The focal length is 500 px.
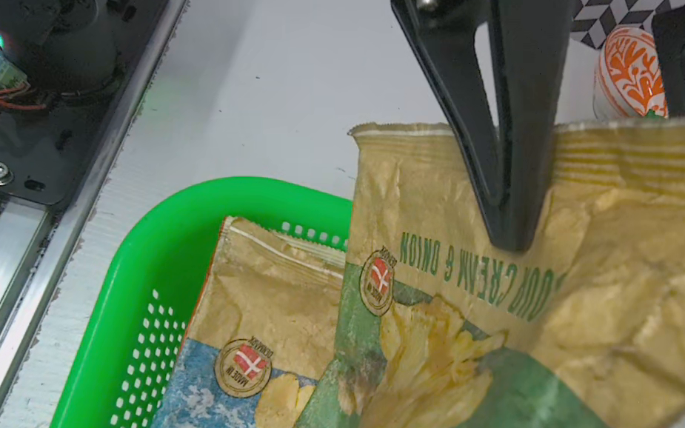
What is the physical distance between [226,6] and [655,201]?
459 mm

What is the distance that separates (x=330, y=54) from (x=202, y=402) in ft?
1.076

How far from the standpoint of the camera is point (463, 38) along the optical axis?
0.453ft

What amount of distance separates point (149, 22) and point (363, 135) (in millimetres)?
266

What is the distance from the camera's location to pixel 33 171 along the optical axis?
35.3 centimetres

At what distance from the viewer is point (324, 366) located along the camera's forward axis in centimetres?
27.7

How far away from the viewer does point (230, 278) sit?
0.291 m

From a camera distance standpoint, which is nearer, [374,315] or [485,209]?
[485,209]

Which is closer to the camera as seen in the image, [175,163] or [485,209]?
[485,209]

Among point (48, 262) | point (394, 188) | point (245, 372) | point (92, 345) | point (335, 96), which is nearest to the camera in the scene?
point (394, 188)

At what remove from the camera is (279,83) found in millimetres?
457

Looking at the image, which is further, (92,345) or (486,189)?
(92,345)

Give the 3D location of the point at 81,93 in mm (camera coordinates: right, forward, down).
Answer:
(-170, 369, -72)

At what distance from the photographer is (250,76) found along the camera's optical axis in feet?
1.482

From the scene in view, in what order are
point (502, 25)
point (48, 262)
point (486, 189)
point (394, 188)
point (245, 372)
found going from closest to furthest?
1. point (502, 25)
2. point (486, 189)
3. point (394, 188)
4. point (245, 372)
5. point (48, 262)

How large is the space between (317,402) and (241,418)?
0.041 m

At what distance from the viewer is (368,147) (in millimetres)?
217

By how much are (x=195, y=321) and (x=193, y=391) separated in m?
0.035

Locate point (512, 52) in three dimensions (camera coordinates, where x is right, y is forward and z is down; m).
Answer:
(0.036, 0.102, -0.031)

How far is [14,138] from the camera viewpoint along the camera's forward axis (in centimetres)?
35.8

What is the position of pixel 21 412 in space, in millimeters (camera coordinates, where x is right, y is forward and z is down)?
(-181, 303, 108)

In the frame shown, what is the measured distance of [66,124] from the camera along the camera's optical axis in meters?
0.370

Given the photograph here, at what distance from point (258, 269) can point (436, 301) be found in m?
0.166
